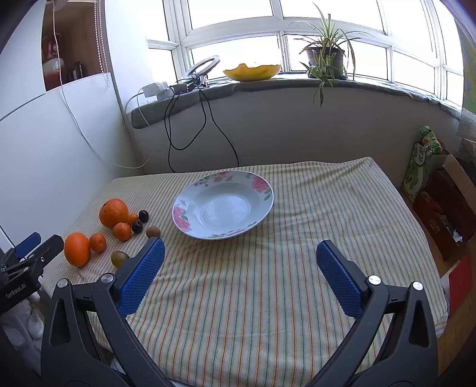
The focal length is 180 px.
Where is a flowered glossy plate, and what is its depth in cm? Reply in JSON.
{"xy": [223, 204], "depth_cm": 34.0}
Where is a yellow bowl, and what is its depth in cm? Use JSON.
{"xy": [243, 73], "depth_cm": 47.3}
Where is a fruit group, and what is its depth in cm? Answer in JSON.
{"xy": [114, 211], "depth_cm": 31.9}
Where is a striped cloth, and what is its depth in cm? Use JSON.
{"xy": [245, 309], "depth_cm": 18.2}
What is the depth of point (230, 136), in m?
0.600
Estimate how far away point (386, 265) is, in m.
0.176
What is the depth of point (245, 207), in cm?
32.6
